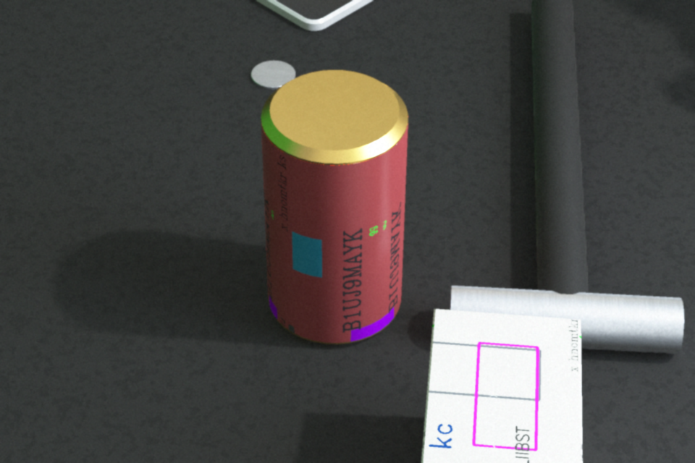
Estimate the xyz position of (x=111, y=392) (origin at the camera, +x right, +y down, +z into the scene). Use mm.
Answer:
(-111, 76, 751)

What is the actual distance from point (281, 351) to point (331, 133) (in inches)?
4.94

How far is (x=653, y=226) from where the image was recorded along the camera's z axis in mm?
838

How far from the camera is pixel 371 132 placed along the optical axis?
2.301 ft

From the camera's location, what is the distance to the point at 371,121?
2.320 feet

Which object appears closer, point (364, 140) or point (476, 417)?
point (476, 417)

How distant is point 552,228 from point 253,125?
193mm

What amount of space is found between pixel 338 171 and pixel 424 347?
121mm

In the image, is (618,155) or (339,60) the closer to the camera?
(618,155)

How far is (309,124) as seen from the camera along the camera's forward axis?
0.706m

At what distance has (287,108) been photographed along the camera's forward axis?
28.10 inches

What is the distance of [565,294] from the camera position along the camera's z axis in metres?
0.765

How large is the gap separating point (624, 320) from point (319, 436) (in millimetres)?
155

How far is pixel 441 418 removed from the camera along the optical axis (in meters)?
0.645

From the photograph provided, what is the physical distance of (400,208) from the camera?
73.7 centimetres

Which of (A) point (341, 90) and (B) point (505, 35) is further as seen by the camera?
(B) point (505, 35)

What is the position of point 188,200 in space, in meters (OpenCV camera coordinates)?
(-0.085, -0.016, 0.851)
